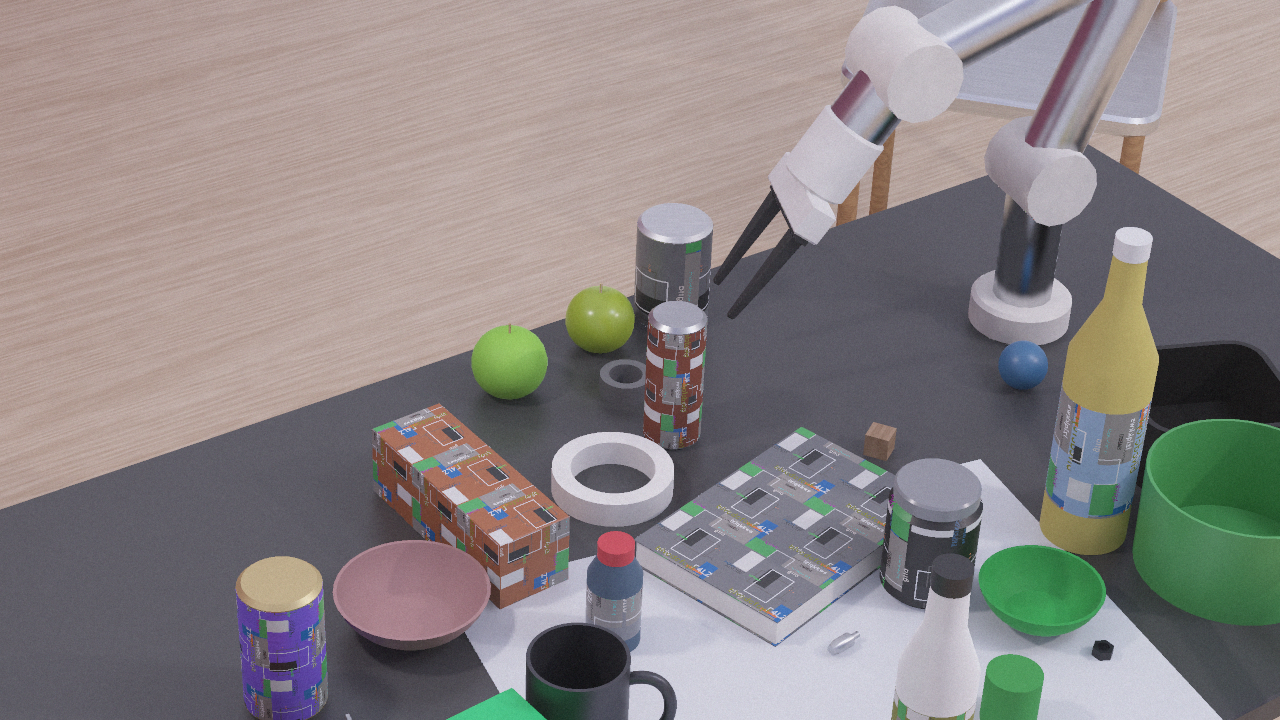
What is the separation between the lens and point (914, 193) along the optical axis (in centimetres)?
395.4

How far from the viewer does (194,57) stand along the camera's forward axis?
13.996 feet

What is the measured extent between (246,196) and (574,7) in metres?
0.90

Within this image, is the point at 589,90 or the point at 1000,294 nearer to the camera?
the point at 1000,294

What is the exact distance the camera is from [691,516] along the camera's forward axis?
2.07 metres

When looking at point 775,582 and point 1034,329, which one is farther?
point 1034,329

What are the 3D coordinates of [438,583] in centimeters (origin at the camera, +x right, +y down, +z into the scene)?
(-16.9, 18.7, 200.5)

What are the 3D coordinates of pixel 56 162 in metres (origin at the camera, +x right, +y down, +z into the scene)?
(-0.960, -0.325, 3.937)

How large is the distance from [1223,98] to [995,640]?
251.0cm

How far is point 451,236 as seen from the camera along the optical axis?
3.79 metres

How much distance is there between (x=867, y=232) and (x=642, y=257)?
1.048 feet

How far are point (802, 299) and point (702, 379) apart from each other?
0.931 ft

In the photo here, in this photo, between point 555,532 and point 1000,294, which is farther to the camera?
point 1000,294

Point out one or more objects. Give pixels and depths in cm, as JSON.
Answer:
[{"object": "jar", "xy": [928, 525], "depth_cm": 196.4}]

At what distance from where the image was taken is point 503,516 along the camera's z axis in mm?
1990

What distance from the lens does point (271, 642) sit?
1821mm

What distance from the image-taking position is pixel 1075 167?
7.413 feet

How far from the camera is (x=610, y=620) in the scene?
193.2cm
